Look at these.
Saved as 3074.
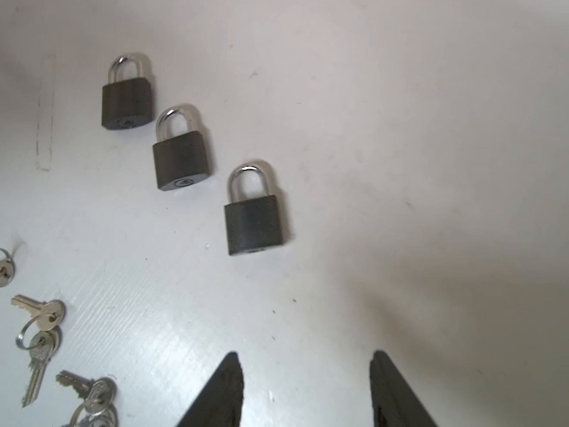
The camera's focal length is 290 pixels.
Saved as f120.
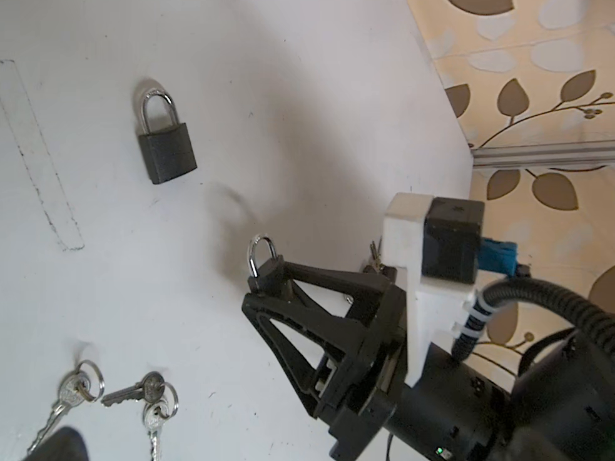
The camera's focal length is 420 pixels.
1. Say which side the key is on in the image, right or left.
left
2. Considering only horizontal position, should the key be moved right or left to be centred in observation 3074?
right
